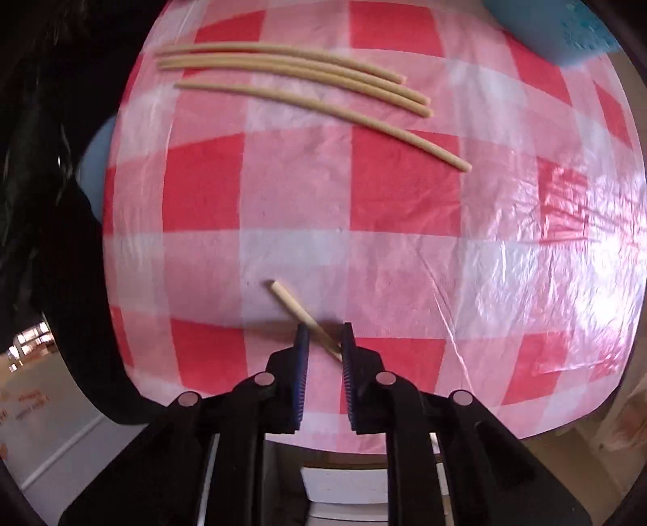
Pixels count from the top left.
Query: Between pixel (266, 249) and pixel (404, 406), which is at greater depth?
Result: pixel (266, 249)
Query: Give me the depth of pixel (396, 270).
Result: 4.6 in
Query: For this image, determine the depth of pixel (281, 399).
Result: 2.9 in
